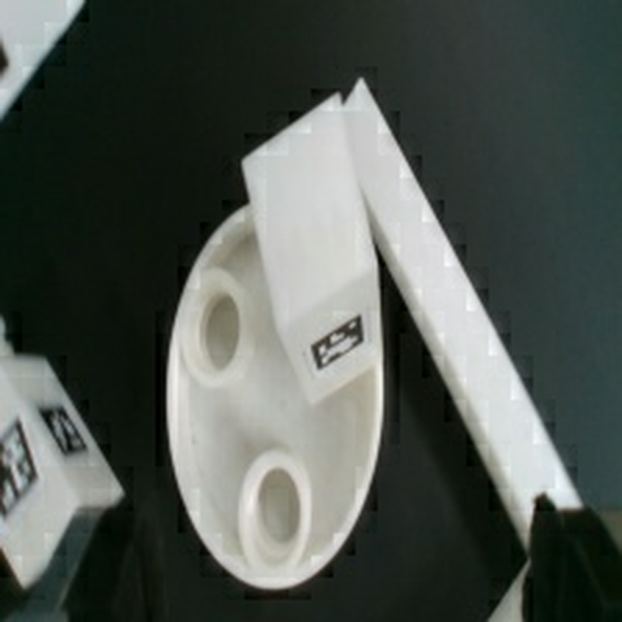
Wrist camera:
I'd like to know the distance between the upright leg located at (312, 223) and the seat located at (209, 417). 107 millimetres or so.
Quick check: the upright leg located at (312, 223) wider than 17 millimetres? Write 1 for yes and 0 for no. 1
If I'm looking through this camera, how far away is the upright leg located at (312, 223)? Somewhere near 142 millimetres.
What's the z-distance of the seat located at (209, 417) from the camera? I'd say 223 millimetres.
